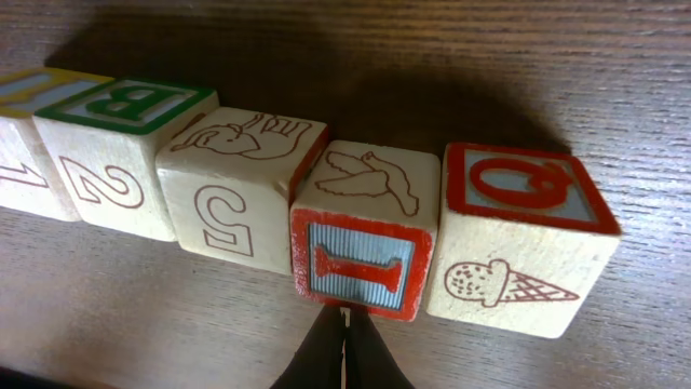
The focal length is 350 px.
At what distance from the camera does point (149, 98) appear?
8.6 cm
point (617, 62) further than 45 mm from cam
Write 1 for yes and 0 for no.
1
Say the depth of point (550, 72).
7.3 cm
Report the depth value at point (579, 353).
11.9 cm
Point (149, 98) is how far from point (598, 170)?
11.0 cm
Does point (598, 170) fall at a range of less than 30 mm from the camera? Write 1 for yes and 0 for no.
0
